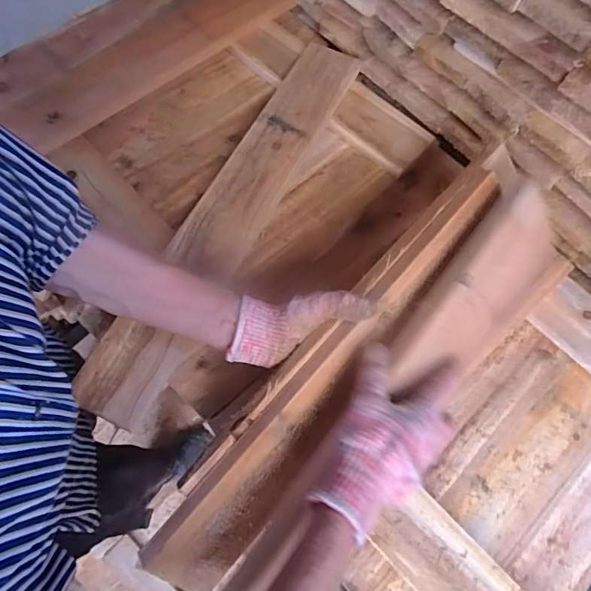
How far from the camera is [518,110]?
554mm

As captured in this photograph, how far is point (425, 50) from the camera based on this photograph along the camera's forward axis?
580mm

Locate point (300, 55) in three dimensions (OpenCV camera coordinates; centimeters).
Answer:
(0.7, -35.5, 67.7)

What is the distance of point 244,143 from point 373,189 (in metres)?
0.183

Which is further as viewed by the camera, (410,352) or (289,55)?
(289,55)

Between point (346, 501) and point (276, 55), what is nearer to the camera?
point (346, 501)

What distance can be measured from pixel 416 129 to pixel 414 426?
440 mm

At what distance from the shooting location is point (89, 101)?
0.626 m

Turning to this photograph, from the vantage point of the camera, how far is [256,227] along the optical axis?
1.845 ft

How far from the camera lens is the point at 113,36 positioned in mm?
663

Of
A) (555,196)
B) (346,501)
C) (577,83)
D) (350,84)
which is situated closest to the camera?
(346,501)

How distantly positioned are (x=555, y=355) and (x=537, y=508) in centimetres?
19.1

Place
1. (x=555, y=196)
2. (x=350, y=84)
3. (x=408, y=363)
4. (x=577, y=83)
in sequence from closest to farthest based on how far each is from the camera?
(x=408, y=363)
(x=577, y=83)
(x=555, y=196)
(x=350, y=84)

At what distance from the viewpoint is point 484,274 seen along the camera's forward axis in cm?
44.3

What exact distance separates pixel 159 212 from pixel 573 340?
56.3 cm

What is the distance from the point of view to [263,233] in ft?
1.907

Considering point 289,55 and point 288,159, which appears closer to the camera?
point 288,159

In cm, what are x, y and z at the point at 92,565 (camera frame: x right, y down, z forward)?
(-51.0, 68.1, 115.4)

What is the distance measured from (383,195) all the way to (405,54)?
0.608 ft

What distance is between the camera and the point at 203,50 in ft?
2.166

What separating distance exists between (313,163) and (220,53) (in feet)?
0.782

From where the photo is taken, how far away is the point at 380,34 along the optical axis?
627 millimetres

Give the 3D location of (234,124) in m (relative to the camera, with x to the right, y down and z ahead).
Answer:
(-0.086, -0.244, 0.654)
